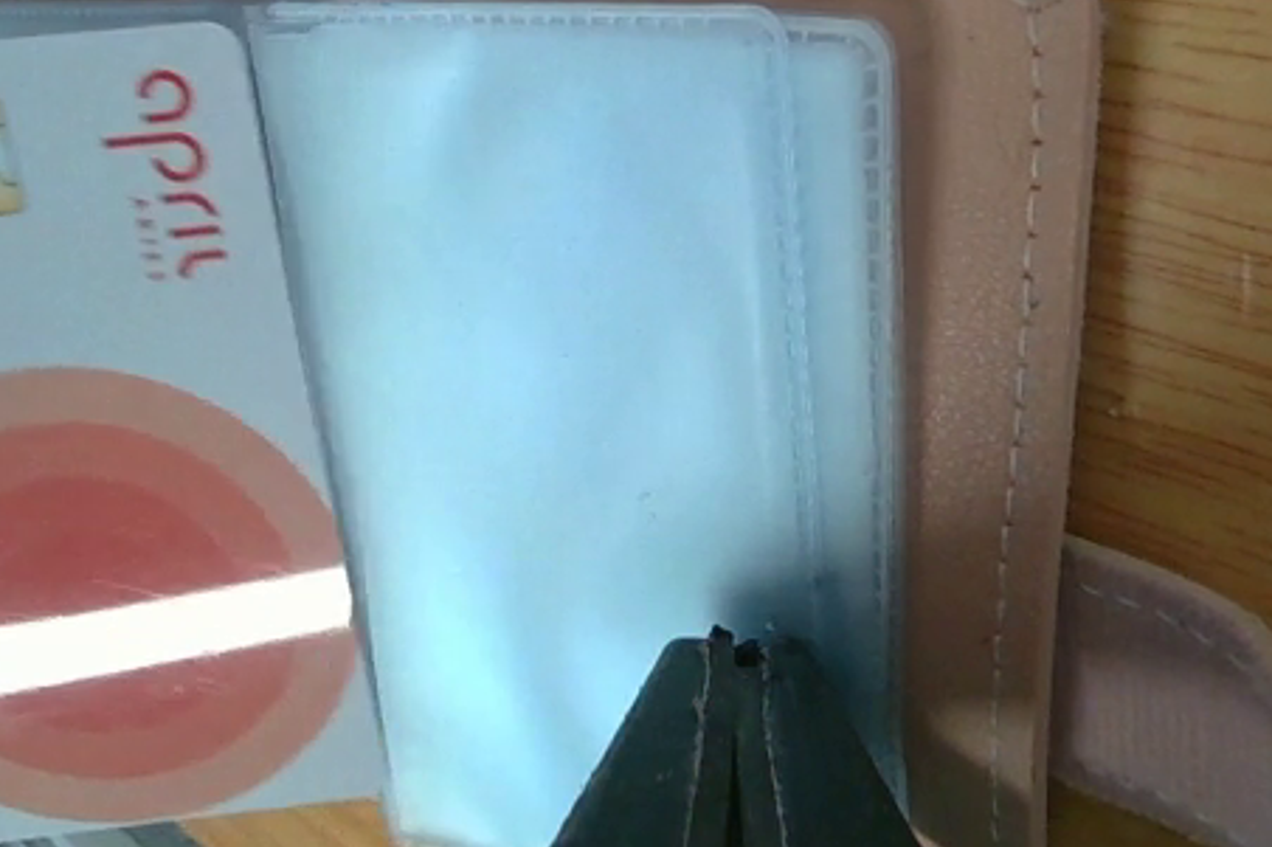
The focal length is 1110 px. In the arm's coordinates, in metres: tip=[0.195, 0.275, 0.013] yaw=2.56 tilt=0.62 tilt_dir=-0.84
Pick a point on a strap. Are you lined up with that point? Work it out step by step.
Strap: at (1191, 721)
Where the gripper would land, going straight down: (778, 658)
Gap right in the image ≈ 0.035 m
Gap up in the image ≈ 0.010 m (measured in the arm's xy plane; from this camera angle, the point appears below the landing spot)
Image right, in the arm's axes = (cos(yaw), sin(yaw)) = (cos(2.56), sin(2.56)) = (-0.836, 0.549)
Image up, in the arm's axes = (-sin(yaw), cos(yaw)) = (-0.549, -0.836)
Move = gap right · image right + gap up · image up = 0.035 · (-0.836, 0.549) + 0.010 · (-0.549, -0.836) = (-0.035, 0.011) m
Target = tip + move = (0.195, 0.275) + (-0.035, 0.011) = (0.160, 0.286) m
Length of the move = √((-0.035)² + 0.011²) = 0.037 m
Lined up (within 0.02 m)? 0.037 ≥ 0.02, so no
